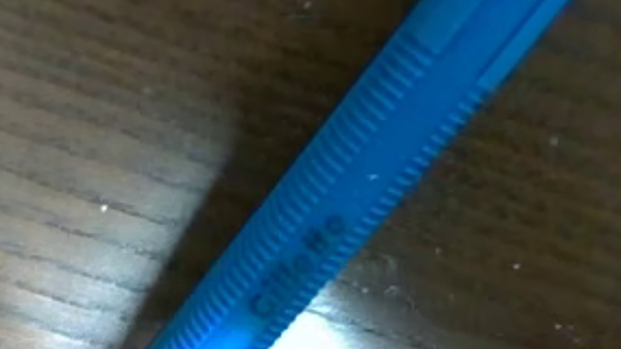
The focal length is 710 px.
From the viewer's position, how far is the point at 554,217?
8.9 cm

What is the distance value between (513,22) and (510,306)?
0.039m

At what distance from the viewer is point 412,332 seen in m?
0.096

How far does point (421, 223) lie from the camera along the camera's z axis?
0.295 feet

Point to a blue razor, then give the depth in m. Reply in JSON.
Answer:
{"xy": [308, 249], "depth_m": 0.080}

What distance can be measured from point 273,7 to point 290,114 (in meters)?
0.013

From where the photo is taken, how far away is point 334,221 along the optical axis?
7.9cm

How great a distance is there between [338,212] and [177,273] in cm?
2.7

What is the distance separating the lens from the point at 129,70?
0.082 m

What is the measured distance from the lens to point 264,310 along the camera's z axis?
82 mm

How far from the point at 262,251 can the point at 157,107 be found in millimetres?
22

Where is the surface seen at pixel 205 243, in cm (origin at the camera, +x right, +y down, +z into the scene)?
(-1.4, 0.9, 9.1)

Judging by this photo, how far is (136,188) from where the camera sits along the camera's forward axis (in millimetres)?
88

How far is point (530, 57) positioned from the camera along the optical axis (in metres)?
0.082

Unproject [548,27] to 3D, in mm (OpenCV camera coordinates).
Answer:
(25, -16, 80)
